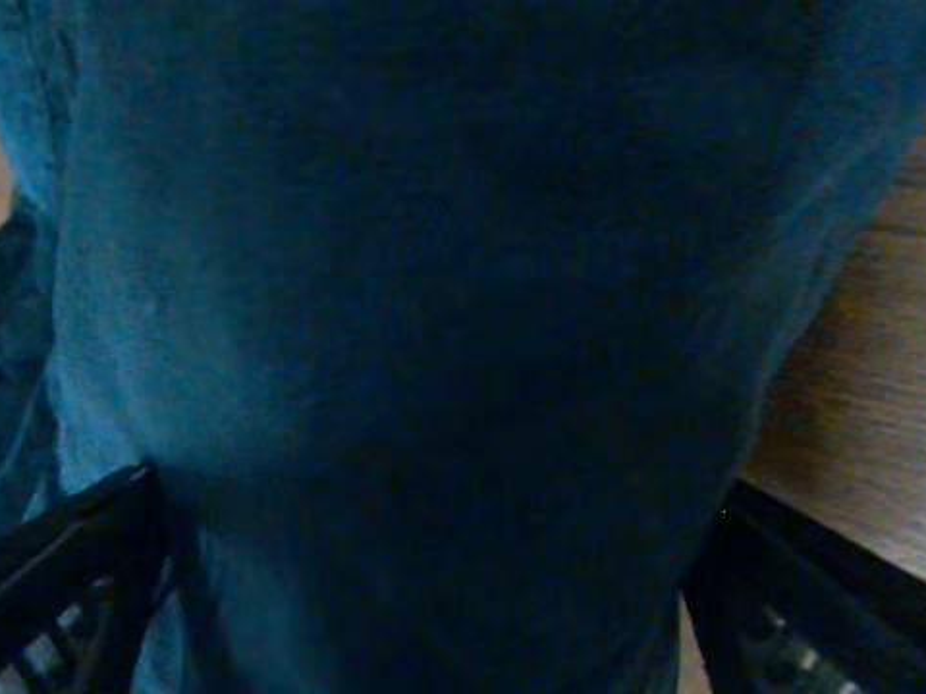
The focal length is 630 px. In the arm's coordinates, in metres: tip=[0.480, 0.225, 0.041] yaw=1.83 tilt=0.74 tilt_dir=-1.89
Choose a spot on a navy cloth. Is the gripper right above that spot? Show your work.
Navy cloth: pixel (433, 270)
Where the gripper would land: (415, 574)
Error right in the picture ≈ 0.011 m
Error up in the picture ≈ 0.045 m
Picture right, in the arm's axes = (cos(yaw), sin(yaw)) = (cos(1.83), sin(1.83)) = (-0.256, 0.967)
Picture up, in the arm's axes = (-sin(yaw), cos(yaw)) = (-0.967, -0.256)
Move = error right × picture right + error up × picture up = 0.011 × (-0.256, 0.967) + 0.045 × (-0.967, -0.256) = (-0.046, -0.001) m
Goal = tip + move = (0.480, 0.225) + (-0.046, -0.001) = (0.434, 0.224) m
Length of the move = √((-0.046)² + (-0.001)²) = 0.046 m
Lined up (within 0.02 m)? 0.046 ≥ 0.02, so no
